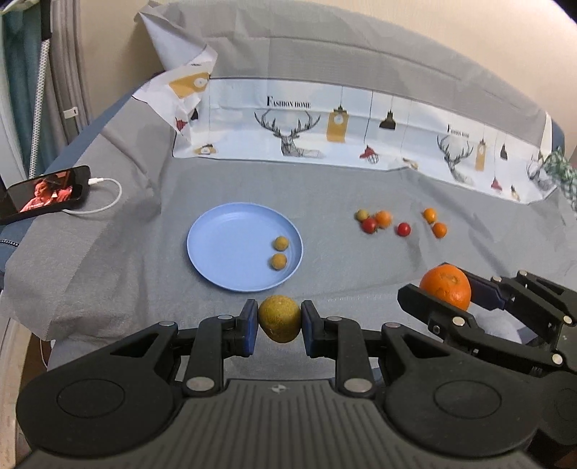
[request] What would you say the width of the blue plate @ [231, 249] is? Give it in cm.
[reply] Roughly 19.5 centimeters
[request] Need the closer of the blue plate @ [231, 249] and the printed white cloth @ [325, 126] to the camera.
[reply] The blue plate
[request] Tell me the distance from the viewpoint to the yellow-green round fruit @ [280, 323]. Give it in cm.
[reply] Roughly 12.7 centimeters
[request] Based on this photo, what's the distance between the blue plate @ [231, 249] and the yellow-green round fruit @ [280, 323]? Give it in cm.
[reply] Roughly 33.3 centimeters
